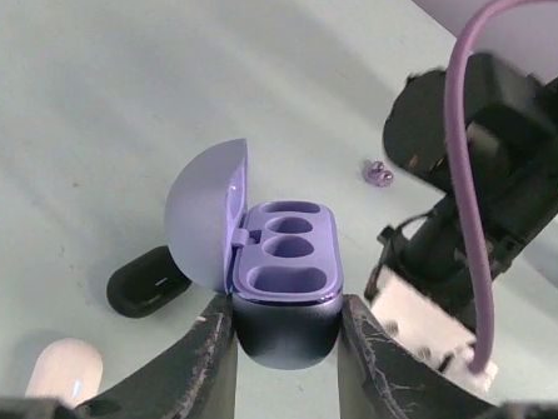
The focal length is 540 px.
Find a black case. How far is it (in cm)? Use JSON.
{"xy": [144, 285], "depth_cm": 37.6}
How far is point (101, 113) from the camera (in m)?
0.465
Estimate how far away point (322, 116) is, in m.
0.574
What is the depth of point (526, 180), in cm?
28.8
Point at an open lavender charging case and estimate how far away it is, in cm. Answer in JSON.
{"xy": [288, 250], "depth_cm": 14.3}
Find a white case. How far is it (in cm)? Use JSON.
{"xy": [65, 369], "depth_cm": 32.7}
